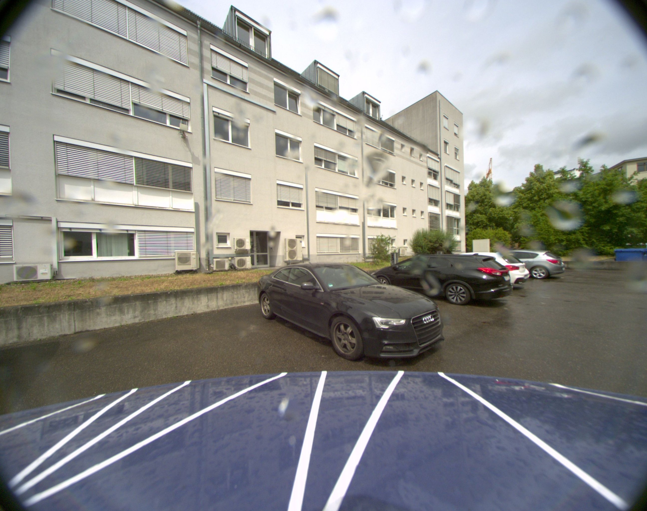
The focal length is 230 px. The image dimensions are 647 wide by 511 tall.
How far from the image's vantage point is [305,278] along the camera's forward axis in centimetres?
449

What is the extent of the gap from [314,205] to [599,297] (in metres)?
13.2

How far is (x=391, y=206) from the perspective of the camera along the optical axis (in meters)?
20.7

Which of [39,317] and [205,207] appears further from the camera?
[205,207]

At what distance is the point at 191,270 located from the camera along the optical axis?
10300mm

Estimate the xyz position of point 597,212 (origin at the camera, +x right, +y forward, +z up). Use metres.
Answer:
(22.19, 18.51, 3.73)

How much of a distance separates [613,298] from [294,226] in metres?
13.6

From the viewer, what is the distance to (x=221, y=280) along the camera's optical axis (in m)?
8.99

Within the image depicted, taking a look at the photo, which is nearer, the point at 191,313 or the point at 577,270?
the point at 191,313

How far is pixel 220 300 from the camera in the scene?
633 centimetres

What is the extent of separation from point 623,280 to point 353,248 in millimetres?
13894

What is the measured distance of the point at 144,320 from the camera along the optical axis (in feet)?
17.5

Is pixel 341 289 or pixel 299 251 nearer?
pixel 341 289

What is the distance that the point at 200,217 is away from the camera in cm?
1088

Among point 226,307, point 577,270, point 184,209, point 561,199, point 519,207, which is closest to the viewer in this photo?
point 226,307

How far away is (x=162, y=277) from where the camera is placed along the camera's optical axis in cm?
994

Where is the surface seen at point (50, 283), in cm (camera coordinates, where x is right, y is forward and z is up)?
(-943, 781, -88)

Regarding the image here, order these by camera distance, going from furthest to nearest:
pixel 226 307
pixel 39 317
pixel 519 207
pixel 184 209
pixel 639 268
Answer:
1. pixel 519 207
2. pixel 639 268
3. pixel 184 209
4. pixel 226 307
5. pixel 39 317

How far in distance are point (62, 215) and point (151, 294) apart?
18.9 ft

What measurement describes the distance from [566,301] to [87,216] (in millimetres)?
16810

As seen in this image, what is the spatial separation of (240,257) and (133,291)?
5.60m

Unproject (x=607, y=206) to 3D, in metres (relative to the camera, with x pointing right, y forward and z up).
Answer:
(22.36, 17.95, 4.06)

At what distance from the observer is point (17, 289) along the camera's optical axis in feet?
24.4
